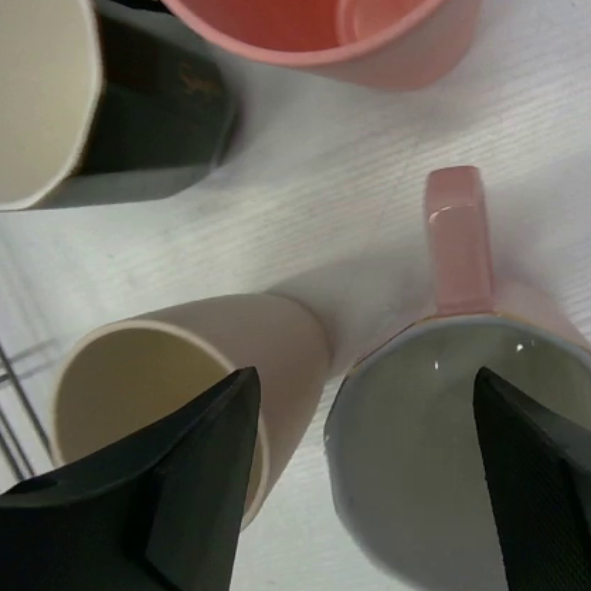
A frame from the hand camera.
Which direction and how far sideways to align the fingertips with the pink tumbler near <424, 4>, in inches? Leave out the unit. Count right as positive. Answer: +0.5
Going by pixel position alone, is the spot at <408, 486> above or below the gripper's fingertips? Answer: Below
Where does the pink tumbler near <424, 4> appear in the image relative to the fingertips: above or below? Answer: Above
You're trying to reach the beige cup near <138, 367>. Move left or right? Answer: left
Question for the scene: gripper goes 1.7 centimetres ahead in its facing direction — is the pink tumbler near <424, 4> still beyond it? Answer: Yep
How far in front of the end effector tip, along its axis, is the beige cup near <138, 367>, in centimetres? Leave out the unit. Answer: 3.1
